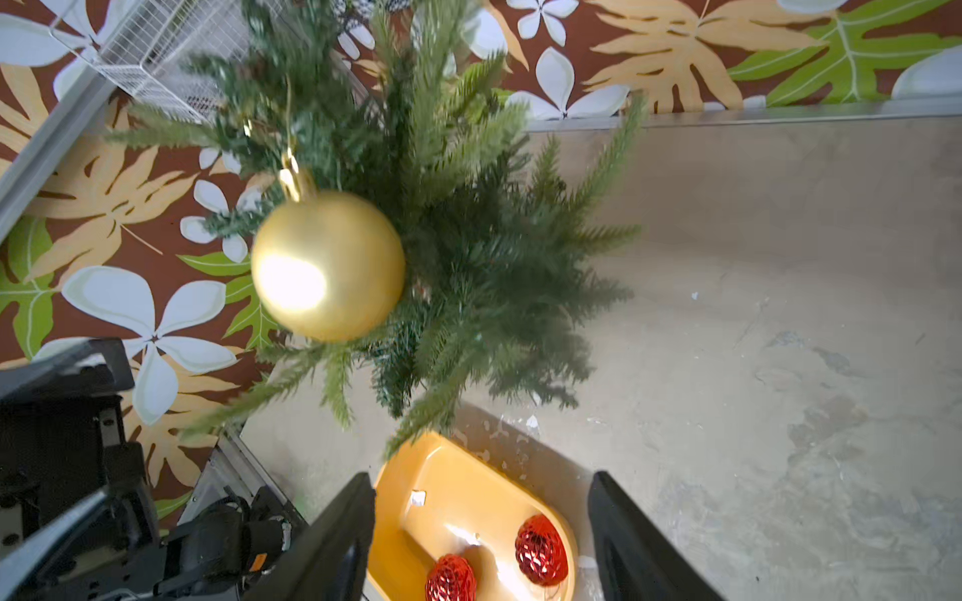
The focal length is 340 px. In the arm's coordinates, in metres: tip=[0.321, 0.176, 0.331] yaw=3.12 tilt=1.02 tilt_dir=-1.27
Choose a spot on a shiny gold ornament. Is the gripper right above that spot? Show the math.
Shiny gold ornament: pixel (328, 266)
Going straight down, the gripper lands at: (624, 489)
Gap right in the image ~ -0.046 m
Gap up in the image ~ 0.066 m
Image right, in the arm's axes = (cos(yaw), sin(yaw)) = (cos(3.12), sin(3.12)) = (-1.000, 0.022)
Image up, in the arm's axes = (-sin(yaw), cos(yaw)) = (-0.022, -1.000)
Move = gap right * image right + gap up * image up = -0.046 * (-1.000, 0.022) + 0.066 * (-0.022, -1.000) = (0.045, -0.067) m
Goal = tip + move = (0.321, 0.176) + (0.045, -0.067) = (0.366, 0.109) m
Length of the move = sqrt(0.045**2 + (-0.067)**2) = 0.081 m
Lined up (within 0.02 m)? 0.081 >= 0.02, so no
